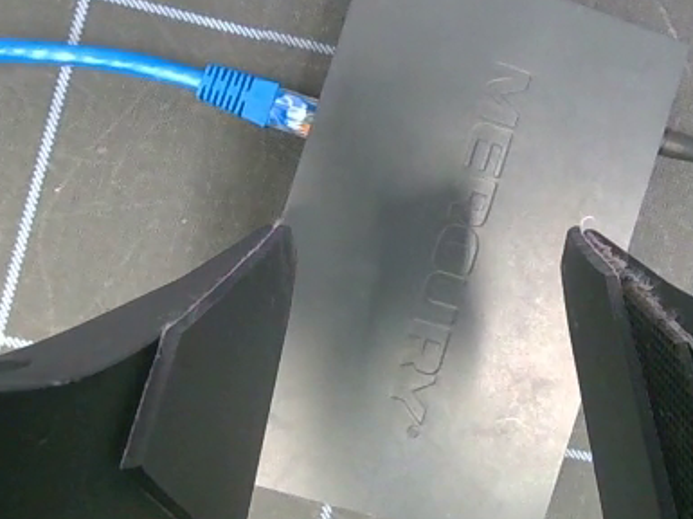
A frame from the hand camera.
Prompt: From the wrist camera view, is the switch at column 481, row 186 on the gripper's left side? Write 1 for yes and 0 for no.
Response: 0

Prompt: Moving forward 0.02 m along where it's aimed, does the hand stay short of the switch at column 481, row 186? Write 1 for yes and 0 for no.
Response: 1

